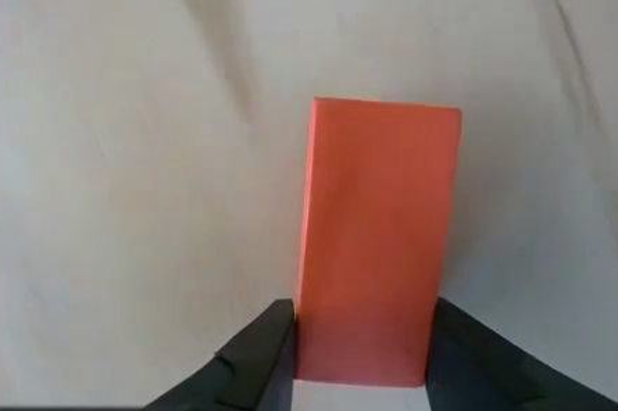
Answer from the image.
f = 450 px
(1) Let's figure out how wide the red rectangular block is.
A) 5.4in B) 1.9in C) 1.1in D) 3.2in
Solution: C
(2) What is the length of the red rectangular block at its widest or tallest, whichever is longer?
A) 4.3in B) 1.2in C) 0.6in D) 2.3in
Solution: D
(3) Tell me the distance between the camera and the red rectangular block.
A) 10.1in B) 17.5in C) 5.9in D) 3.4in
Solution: D
